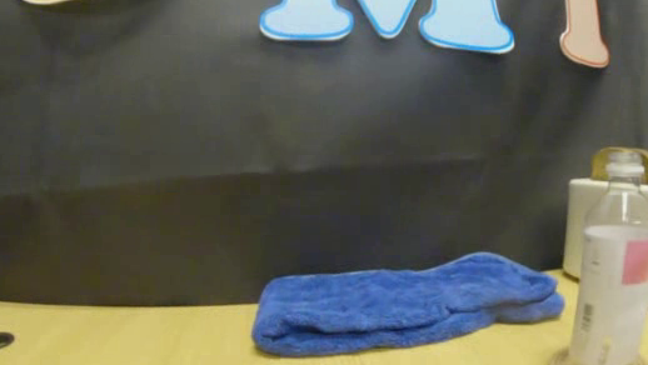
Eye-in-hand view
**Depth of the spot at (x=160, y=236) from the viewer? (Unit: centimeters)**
About 50.4 centimeters from the camera.

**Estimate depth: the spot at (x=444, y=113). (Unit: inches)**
It's 21.2 inches away.

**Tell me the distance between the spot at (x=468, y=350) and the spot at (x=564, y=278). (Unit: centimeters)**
Looks like 29.6 centimeters.

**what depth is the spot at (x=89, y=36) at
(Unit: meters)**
Roughly 0.478 meters from the viewpoint.

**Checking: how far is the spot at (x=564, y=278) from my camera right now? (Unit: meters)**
I'd say 0.525 meters.

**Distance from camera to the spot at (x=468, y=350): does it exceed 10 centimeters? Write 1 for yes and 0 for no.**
1

